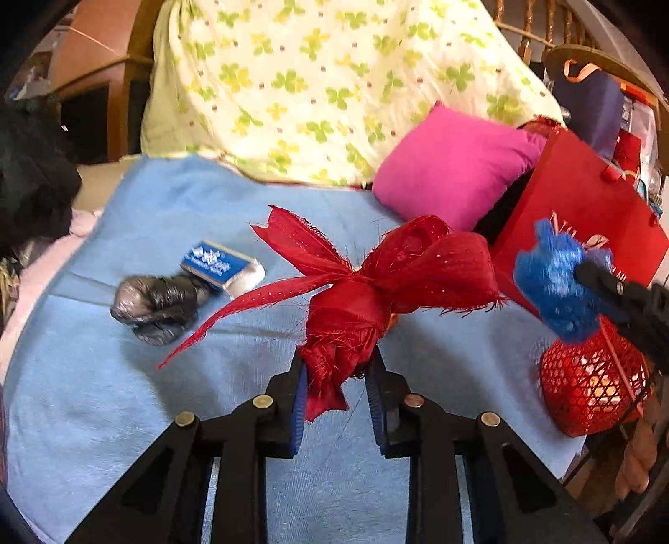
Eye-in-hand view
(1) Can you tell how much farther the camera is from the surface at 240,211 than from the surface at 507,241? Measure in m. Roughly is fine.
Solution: 0.11
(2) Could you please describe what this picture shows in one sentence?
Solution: A black two-jawed gripper holds a knotted bundle of red fabric above a light blue cloth, with a pink pillow, a small blue and white packet and various red items around it.
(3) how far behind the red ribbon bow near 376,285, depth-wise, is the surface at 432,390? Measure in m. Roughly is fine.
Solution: 0.12
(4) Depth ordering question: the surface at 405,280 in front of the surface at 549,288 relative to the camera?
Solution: Yes.
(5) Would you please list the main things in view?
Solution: Gripper, red fabric bundle, pink pillow, blue cloth, clover-patterned fabric, blue and white packet, dark plastic bundle, shiny blue bundle, red bag, red basket
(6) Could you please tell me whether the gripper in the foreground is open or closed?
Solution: Partly closed, gripping something
